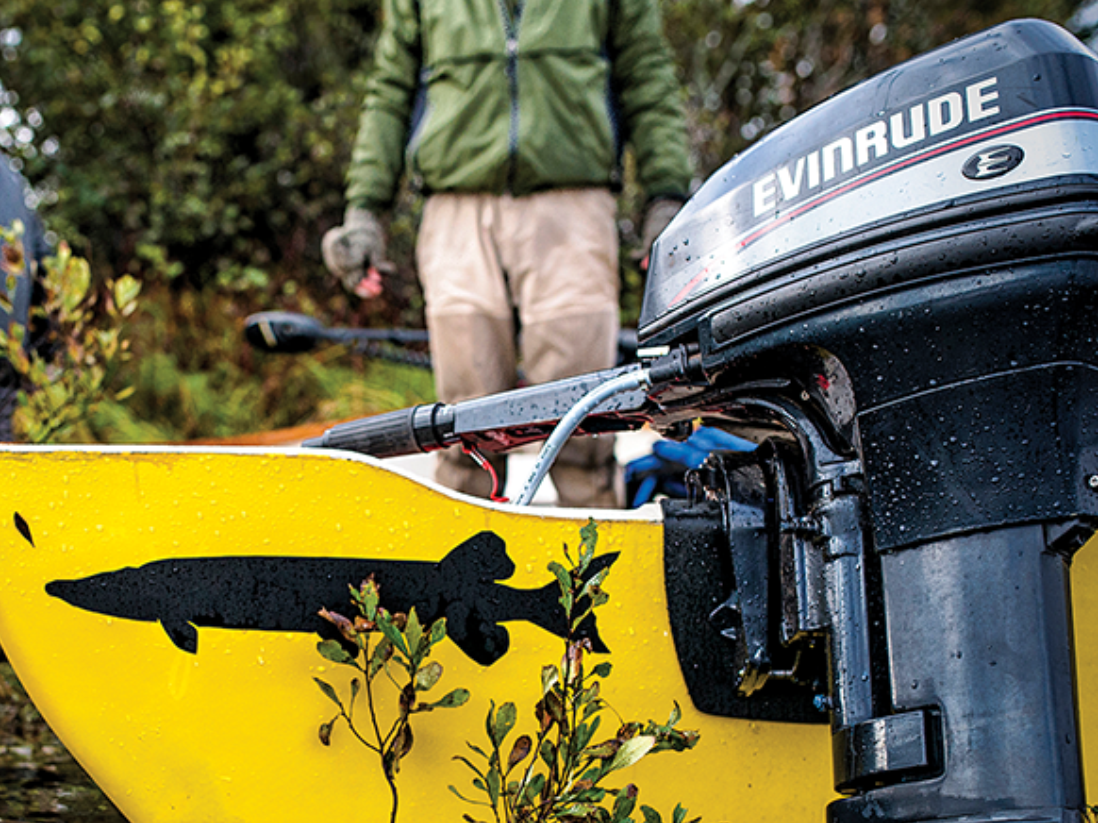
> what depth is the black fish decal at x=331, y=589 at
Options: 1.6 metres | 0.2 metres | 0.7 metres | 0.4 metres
1.6 metres
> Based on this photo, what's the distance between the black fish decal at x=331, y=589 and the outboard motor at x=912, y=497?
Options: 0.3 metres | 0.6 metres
0.6 metres
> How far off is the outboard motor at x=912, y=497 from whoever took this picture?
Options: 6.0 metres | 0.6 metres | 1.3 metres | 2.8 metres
1.3 metres
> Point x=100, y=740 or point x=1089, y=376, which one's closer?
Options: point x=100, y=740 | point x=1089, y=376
point x=1089, y=376
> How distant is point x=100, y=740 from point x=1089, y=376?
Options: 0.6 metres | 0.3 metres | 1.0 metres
1.0 metres
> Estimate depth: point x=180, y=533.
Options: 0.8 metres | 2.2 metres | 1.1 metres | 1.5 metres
1.5 metres
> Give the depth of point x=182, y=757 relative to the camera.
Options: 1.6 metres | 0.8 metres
1.6 metres
